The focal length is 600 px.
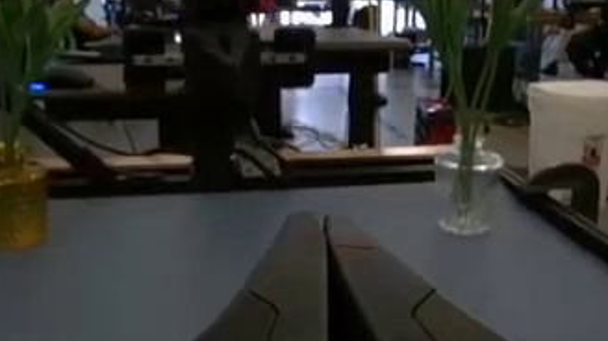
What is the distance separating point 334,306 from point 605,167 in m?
3.257

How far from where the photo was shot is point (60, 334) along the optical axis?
0.450 metres

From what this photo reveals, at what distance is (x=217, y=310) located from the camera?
1.599 ft

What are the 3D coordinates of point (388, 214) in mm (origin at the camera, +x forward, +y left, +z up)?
(697, -94, -49)

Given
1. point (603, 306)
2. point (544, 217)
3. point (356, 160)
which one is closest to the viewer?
point (603, 306)

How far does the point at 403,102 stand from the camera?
14.982ft

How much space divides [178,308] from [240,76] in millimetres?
217

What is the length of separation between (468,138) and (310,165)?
26.4cm

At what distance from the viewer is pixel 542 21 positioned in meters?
5.000

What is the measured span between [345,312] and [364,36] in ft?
4.088

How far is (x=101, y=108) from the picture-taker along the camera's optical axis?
43.89 inches

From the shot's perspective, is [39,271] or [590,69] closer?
[39,271]

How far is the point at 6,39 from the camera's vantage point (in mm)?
510

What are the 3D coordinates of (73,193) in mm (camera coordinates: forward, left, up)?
(740, 290, -29)

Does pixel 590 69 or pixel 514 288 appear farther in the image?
pixel 590 69

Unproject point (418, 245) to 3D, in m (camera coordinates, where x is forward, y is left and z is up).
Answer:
(0.619, -0.113, -0.074)

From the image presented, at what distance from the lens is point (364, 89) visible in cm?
137.0

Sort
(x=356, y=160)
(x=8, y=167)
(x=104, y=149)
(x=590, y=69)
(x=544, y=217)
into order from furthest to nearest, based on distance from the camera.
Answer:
(x=590, y=69) > (x=104, y=149) > (x=356, y=160) > (x=544, y=217) > (x=8, y=167)

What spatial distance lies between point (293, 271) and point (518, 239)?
59.5cm

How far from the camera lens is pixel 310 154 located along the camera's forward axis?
895 mm

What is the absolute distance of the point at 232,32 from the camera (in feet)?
1.869

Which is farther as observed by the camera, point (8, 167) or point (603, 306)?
point (8, 167)

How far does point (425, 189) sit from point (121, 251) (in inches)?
15.12
